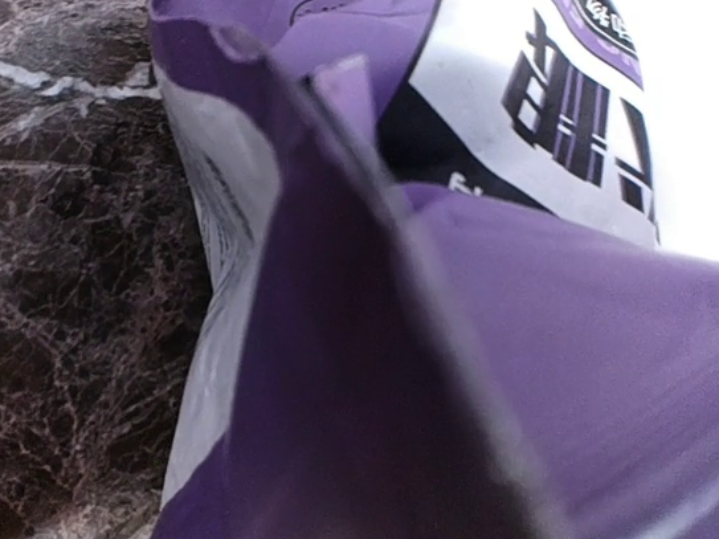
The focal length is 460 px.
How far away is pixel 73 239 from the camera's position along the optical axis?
0.111 m

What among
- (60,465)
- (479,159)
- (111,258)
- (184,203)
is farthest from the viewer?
(184,203)

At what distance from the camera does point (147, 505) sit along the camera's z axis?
0.391 feet

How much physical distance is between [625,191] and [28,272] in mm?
141

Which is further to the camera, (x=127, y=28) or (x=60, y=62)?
(x=127, y=28)

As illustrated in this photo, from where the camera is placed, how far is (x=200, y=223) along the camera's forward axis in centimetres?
15.1

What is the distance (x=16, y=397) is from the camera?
0.299 ft

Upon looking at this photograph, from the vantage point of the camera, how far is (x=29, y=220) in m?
0.100

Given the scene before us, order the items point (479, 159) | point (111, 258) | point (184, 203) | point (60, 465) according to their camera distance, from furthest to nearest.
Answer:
point (184, 203) > point (111, 258) > point (60, 465) > point (479, 159)

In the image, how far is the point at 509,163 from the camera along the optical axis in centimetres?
6.8

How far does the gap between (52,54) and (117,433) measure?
0.117 meters

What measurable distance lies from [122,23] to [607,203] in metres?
0.155

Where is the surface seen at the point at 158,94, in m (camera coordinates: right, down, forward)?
(-0.069, -0.061, 0.139)

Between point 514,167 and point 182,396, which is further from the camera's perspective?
point 182,396

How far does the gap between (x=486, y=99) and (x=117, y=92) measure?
11.9 cm

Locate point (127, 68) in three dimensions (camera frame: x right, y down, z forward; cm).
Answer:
(-7.7, -6.8, 12.8)

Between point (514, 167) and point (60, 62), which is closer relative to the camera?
point (514, 167)

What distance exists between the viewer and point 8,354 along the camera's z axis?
9.1cm

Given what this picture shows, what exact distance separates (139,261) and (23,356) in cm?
4.8

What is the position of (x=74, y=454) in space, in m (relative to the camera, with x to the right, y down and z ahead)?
(-0.079, 0.052, 0.103)

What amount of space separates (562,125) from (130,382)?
131 mm

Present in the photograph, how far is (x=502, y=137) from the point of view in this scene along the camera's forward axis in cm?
6.7

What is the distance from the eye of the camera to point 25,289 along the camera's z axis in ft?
0.319
